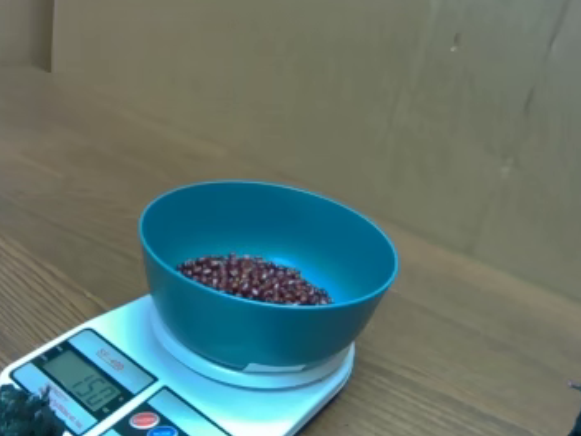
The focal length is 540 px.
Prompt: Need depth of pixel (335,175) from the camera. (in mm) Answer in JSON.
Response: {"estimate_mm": 715}

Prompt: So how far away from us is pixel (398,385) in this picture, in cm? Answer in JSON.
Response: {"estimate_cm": 39.5}

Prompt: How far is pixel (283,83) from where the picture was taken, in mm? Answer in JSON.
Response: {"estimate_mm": 727}

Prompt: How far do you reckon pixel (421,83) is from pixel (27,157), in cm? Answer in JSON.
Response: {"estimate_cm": 47.0}

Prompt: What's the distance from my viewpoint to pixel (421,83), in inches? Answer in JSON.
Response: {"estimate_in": 24.4}

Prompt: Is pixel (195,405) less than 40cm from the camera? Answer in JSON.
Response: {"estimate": true}

